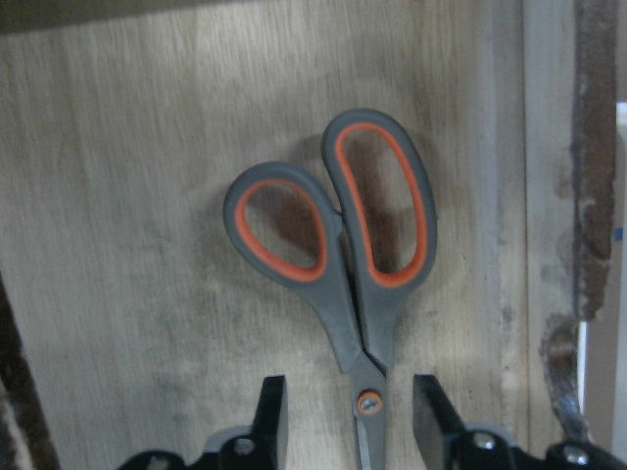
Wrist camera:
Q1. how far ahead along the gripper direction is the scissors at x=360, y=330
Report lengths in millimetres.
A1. 34 millimetres.

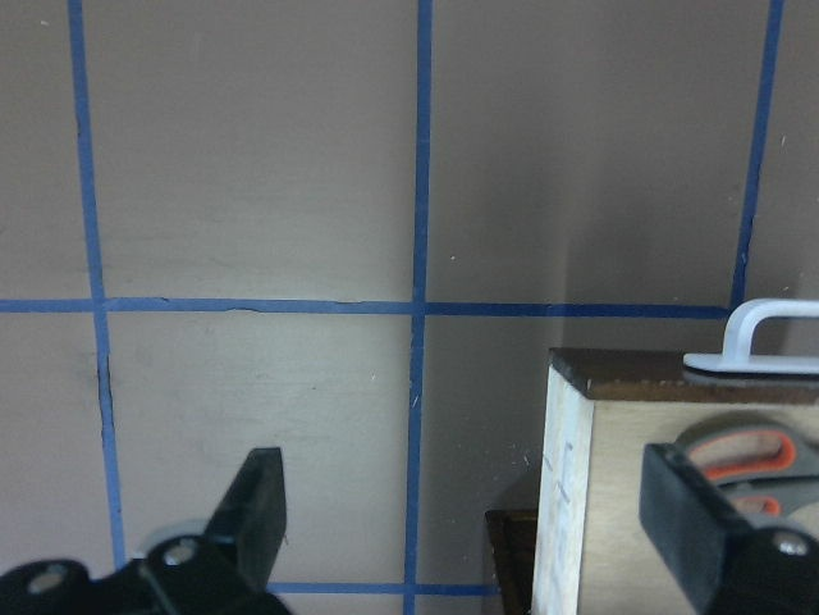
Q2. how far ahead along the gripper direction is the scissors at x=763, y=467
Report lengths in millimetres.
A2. 165 millimetres.

